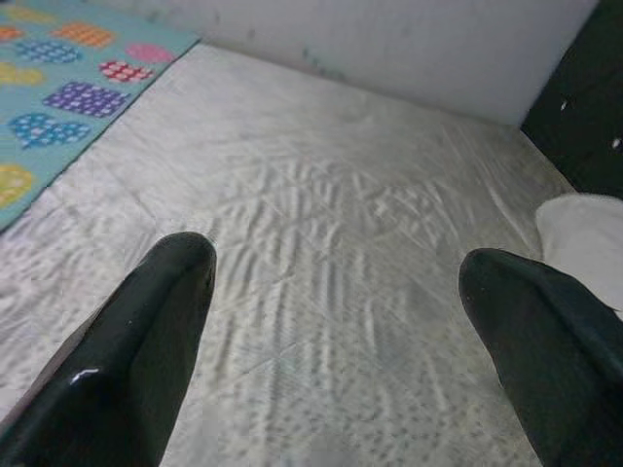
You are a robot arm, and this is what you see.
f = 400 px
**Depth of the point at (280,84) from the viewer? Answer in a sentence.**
The range from the camera to the point at (280,84) is 1199mm.

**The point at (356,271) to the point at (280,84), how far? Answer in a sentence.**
In the real scene, the point at (356,271) and the point at (280,84) are separated by 772mm, point to point.

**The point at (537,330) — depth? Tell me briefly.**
The point at (537,330) lies at roughly 73mm from the camera.

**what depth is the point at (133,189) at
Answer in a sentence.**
The distance between the lens and the point at (133,189) is 663mm.

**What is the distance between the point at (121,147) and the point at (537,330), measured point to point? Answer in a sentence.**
The vector from the point at (121,147) to the point at (537,330) has a length of 802mm.

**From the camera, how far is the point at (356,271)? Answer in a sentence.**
The distance between the lens and the point at (356,271) is 650mm.

